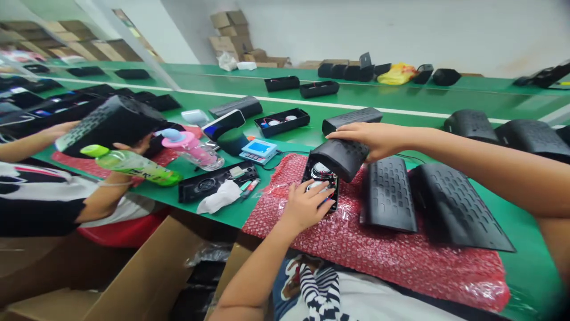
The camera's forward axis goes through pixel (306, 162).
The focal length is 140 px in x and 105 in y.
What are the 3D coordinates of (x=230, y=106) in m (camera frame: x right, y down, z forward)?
(-0.344, -0.338, 0.635)

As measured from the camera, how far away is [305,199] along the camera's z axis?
10.93 inches

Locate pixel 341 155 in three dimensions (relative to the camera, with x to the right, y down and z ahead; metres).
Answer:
(0.056, -0.014, 0.227)

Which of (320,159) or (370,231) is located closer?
(320,159)

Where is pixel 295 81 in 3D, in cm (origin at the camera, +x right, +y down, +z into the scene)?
(-7.5, -72.8, 95.6)

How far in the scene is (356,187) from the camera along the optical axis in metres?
0.417

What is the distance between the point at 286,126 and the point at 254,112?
0.254 meters

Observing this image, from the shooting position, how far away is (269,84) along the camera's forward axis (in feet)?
3.152

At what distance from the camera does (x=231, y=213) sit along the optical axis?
0.382 m

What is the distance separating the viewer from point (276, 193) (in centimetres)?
40.7

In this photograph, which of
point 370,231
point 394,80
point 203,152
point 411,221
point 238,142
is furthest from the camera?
point 394,80

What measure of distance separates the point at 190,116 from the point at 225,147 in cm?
18.7

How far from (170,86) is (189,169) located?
107.8 cm

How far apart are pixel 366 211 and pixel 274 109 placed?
0.743 meters

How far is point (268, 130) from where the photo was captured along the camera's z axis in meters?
0.578

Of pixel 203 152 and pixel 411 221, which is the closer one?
pixel 411 221

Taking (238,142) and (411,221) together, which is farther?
(238,142)

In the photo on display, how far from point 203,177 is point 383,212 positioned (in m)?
0.512

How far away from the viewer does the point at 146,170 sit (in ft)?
1.236

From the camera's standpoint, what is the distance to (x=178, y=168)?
0.486 metres

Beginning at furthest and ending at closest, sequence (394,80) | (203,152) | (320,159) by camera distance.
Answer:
(394,80)
(203,152)
(320,159)

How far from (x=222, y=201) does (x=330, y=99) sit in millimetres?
977

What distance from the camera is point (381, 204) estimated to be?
0.935 ft
